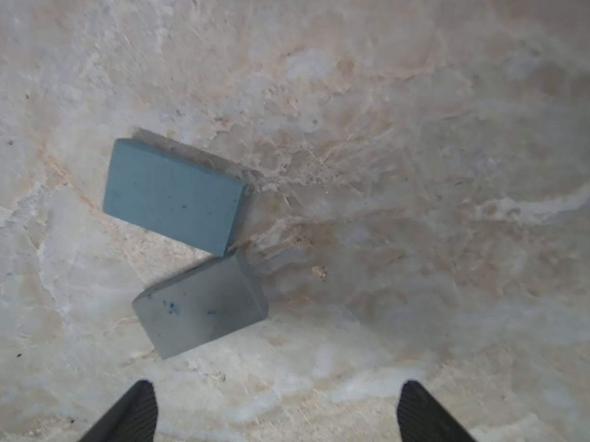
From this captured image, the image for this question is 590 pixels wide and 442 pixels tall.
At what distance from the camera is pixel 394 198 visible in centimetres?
11.1

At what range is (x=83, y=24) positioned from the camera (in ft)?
0.33

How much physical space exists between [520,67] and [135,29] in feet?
0.39

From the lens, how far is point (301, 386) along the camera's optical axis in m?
0.13

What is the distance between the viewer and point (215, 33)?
10.0 centimetres

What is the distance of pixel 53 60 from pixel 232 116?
6.3 cm

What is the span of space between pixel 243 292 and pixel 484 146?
0.09 m

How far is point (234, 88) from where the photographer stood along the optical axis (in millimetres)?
104

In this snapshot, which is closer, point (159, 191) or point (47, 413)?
point (159, 191)

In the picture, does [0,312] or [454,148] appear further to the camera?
[0,312]

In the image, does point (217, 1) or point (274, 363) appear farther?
point (274, 363)

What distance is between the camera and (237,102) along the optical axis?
0.10 m

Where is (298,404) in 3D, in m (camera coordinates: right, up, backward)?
(0.001, -0.070, -0.135)

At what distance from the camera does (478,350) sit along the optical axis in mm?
124

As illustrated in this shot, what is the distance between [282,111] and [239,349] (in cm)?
8.7

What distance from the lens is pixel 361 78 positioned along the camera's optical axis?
0.10m

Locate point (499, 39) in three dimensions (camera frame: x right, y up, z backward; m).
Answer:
(0.060, 0.050, -0.098)

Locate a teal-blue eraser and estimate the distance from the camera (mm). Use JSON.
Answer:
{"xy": [173, 194], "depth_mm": 105}
